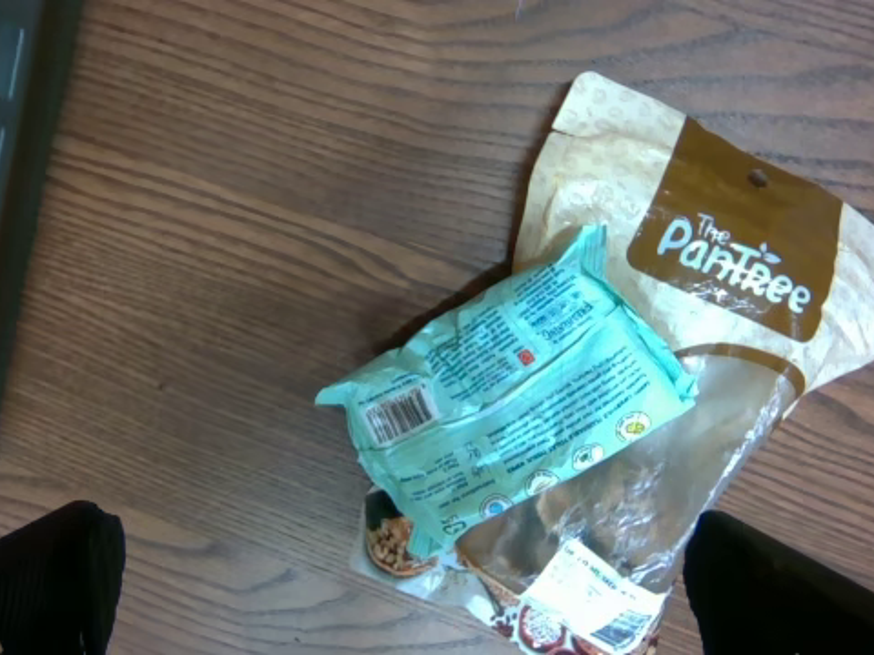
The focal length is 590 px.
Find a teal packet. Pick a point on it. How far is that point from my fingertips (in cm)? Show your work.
Where the fingertips would meet: at (391, 538), depth ≈ 9.5 cm
Teal packet: at (534, 381), depth ≈ 21.5 cm
Ahead = object depth - fingertip depth = 21.5 - 9.5 = 12.0 cm
Right of the fingertips ≈ 5.1 cm
Down from the fingertips ≈ -1.5 cm
Distance = √(ahead² + right² + down²) = √(12.0² + 5.1² + (-1.5)²) = 13.1 cm
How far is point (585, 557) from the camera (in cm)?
22.2
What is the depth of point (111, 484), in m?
0.288
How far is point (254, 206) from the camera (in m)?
0.260
